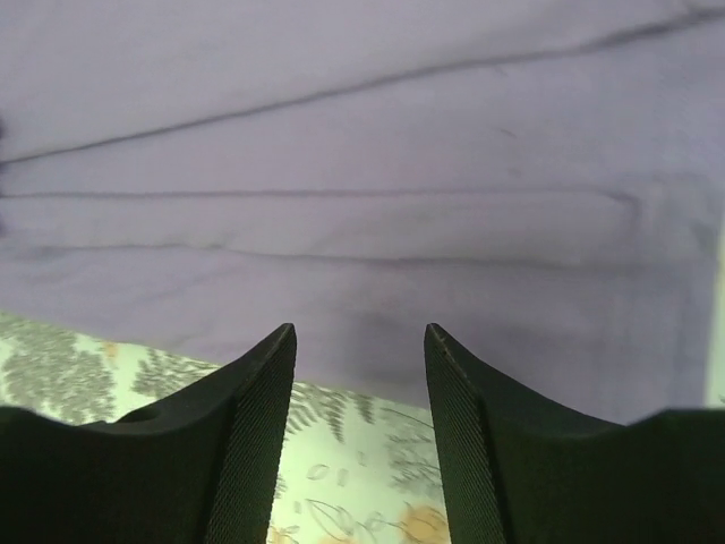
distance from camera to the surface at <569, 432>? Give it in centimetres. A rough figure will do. 6 centimetres
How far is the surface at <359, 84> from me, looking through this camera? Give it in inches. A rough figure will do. 7 inches
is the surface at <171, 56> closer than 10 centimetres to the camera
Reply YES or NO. NO
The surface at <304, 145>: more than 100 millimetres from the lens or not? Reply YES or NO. YES
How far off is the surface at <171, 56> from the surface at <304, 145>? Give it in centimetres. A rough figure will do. 10 centimetres
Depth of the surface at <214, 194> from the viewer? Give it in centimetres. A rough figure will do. 23 centimetres
